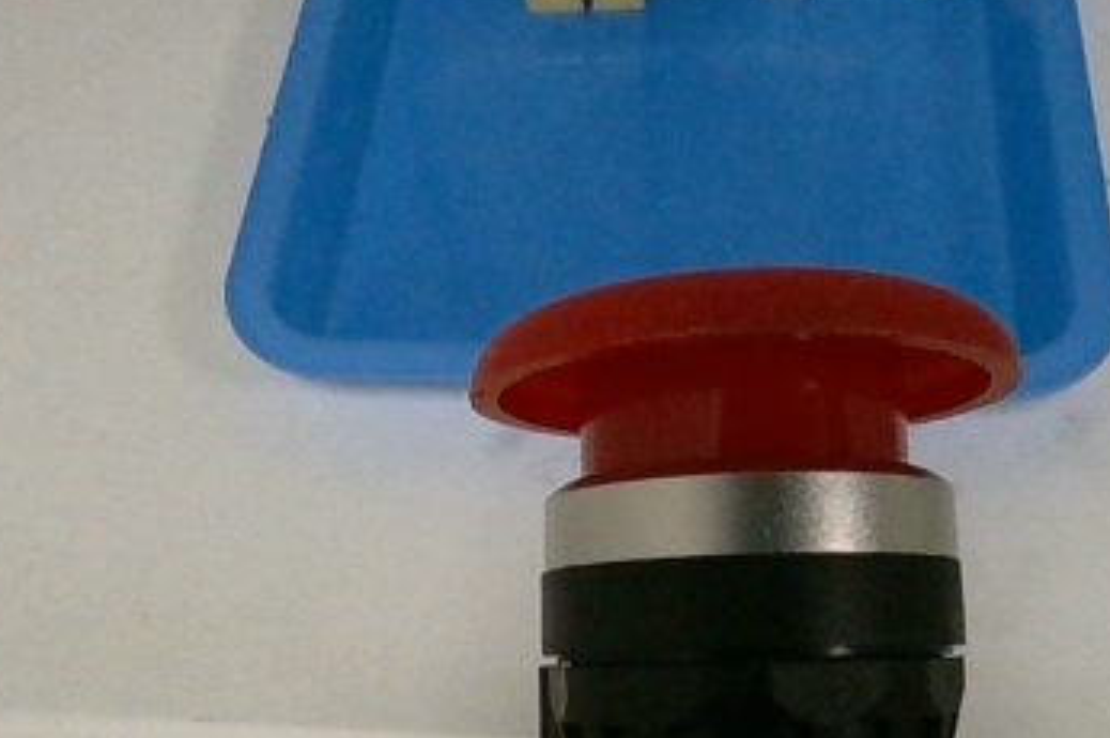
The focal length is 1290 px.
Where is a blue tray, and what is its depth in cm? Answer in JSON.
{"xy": [479, 162], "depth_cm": 45.4}
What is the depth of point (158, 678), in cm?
36.4
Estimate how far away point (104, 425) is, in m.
0.410
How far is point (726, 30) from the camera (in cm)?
47.9
